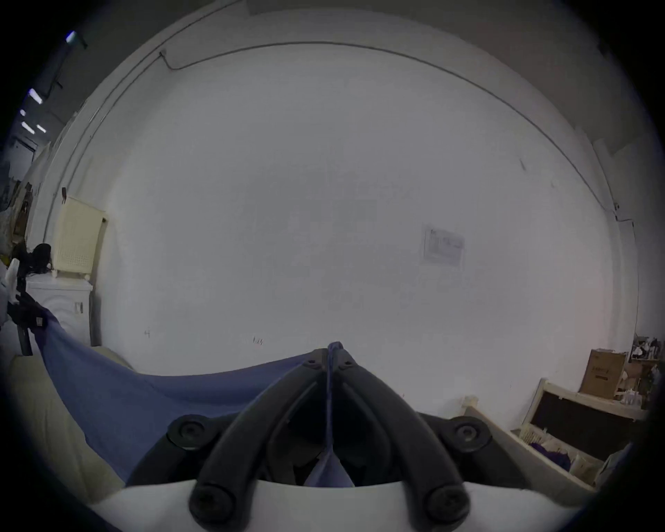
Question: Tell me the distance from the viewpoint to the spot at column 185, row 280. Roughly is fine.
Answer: It's 71 cm away.

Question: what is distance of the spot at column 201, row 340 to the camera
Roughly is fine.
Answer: Somewhere near 68 cm.

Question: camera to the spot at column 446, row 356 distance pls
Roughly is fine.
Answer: 69 cm from the camera.

